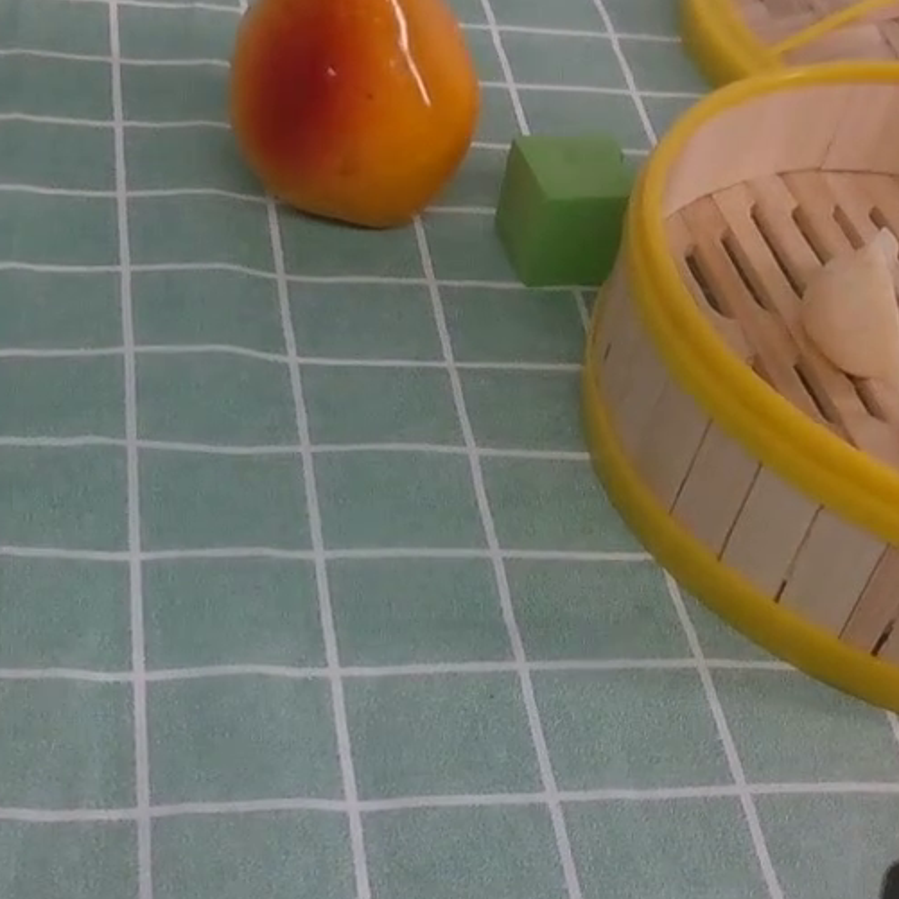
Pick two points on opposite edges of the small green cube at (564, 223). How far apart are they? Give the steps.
Physical size ≈ 4.6 cm
Edge pixels: (564, 137), (564, 284)
Apparent size = 284 − 137 = 147 px
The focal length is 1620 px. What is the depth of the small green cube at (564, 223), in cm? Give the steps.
Distance from the camera = focal length × physical size ÷ apparent size = 1620 × 4.6 ÷ 147 = 50.7 cm
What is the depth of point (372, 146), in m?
0.491
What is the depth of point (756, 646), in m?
0.424
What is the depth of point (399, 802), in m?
0.375
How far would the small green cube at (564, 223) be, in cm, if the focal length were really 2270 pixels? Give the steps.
Distance from the camera = focal length × physical size ÷ apparent size = 2270 × 4.6 ÷ 147 = 71.0 cm
